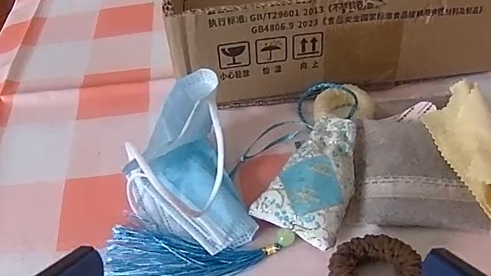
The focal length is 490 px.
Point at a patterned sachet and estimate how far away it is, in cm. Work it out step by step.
Position in the image: (312, 187)
Edges: (288, 160), (354, 193)
Apparent size = sqrt((354 - 288)^2 + (193 - 160)^2) = 74 px
Real size ≈ 4.0 cm
Depth = focal length * real size / apparent size = 490 * 4.0 / 74 = 26.5 cm
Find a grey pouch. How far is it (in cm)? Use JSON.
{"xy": [413, 181], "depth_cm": 26.2}
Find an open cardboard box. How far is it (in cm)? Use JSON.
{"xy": [338, 37], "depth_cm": 31.2}
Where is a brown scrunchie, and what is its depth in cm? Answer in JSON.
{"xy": [374, 273], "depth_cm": 23.8}
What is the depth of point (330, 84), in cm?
33.4
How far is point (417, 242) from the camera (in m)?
0.253
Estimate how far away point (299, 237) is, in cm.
26.1
